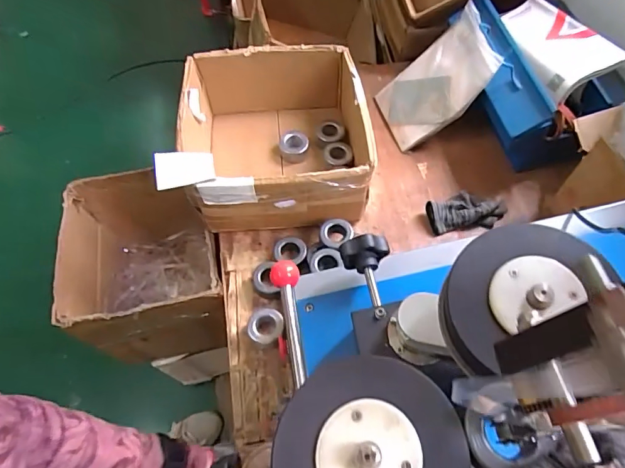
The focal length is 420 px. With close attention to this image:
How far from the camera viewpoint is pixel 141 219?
105.2 centimetres

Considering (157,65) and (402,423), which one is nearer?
(402,423)

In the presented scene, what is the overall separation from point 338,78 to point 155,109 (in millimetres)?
1395

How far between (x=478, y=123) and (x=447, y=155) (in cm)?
10.1

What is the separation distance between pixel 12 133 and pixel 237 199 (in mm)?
1636

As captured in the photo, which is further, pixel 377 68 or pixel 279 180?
pixel 377 68

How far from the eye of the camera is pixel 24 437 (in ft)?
1.217

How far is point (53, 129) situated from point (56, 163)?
6.86 inches

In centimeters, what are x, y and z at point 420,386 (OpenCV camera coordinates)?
(7.7, 10.8, 29.6)

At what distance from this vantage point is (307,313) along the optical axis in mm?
572

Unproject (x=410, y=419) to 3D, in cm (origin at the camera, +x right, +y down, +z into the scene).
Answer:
(6.8, 12.8, 28.8)

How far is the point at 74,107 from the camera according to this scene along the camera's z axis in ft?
6.475

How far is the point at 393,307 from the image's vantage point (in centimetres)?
48.5

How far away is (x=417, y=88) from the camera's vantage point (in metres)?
0.937

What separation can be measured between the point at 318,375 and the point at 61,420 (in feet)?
0.840

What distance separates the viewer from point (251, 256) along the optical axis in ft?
2.687

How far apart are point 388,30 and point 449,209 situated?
58.8 centimetres

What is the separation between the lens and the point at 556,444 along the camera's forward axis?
0.265m

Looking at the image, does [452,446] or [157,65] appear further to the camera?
[157,65]

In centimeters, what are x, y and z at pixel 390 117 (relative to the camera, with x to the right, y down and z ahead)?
(18.4, -27.5, 98.4)

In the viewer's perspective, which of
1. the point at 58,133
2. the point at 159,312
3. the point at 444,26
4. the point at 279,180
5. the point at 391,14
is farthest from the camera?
the point at 58,133

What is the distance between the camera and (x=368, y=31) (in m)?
1.258

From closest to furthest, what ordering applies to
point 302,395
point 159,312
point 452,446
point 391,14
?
1. point 452,446
2. point 302,395
3. point 159,312
4. point 391,14
